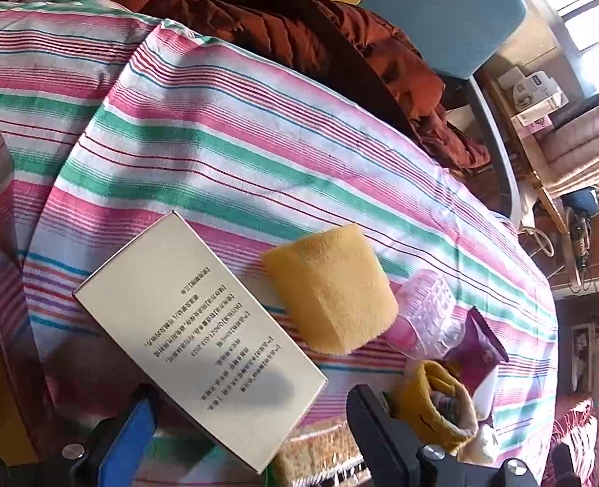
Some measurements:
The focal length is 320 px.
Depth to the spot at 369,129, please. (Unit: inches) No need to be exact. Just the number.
12

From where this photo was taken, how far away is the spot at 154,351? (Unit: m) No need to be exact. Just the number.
0.09

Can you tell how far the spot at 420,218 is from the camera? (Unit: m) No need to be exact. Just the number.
0.29

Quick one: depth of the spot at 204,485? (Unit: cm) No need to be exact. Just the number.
12

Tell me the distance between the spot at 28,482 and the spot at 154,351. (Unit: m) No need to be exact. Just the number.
0.06

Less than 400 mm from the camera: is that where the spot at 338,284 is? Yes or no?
Yes.

